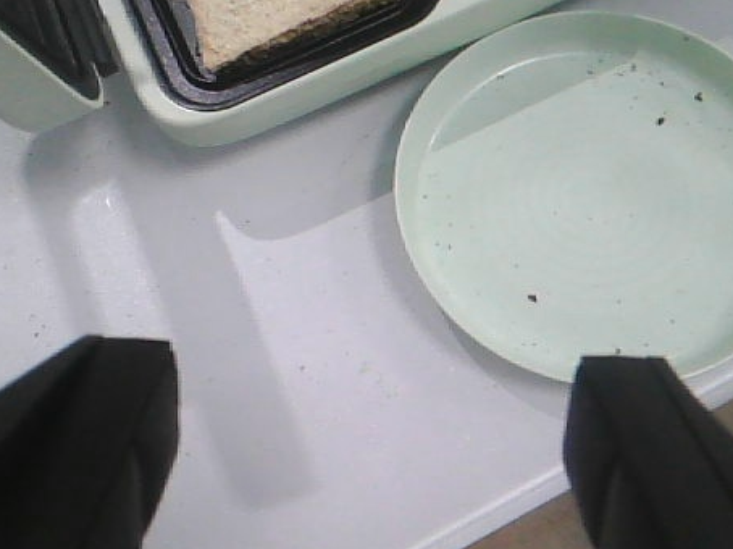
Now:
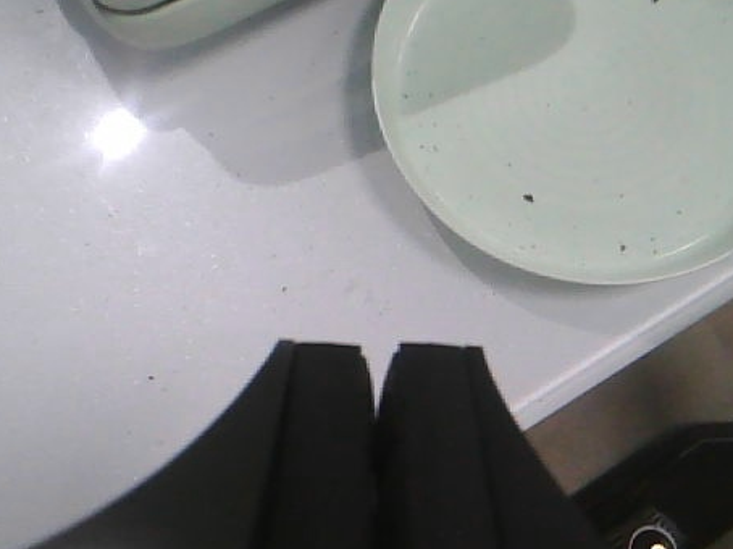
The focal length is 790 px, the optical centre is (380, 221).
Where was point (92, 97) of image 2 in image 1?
[145, 182]
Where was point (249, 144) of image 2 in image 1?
[281, 232]
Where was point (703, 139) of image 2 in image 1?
[697, 254]
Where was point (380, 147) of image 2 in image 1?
[397, 242]
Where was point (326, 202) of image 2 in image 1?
[347, 290]
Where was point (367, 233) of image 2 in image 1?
[382, 321]
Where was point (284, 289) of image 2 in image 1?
[303, 369]
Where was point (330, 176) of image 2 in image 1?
[352, 266]
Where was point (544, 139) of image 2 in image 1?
[550, 245]
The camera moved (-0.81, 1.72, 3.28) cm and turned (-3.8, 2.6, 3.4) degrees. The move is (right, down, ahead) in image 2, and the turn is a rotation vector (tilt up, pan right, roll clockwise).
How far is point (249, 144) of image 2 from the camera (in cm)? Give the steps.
In image 1: (281, 232)
Lens distortion: small
Corrected for the turn = (281, 232) rotated by (3.8, -2.6, -3.4) degrees = (244, 186)
Disparity in y = 186 − 144 = 42 px
Pixels from centre = 186 − 221 = -35 px
Depth = (focal length × move down − pixels from centre × move ahead) / disparity = (790 × 1.72 − (-35) × 3.28) / 42 = (1358.8 − (-114.8)) / 42 = 1473.6 / 42 = 35.1 cm
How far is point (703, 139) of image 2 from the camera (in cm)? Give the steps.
In image 1: (697, 254)
Lens distortion: small
Corrected for the turn = (697, 254) rotated by (3.8, -2.6, -3.4) degrees = (656, 184)
Disparity in x = 656 − 703 = -47 px
Pixels from centre = 656 − 380 = 276 px
Depth = (focal length × move right − pixels from centre × move ahead) / disparity = (790 × (-0.81) − 276 × 3.28) / (-47) = (-639.9 − 905.28) / (-47) = -1545.18 / (-47) = 32.9 cm
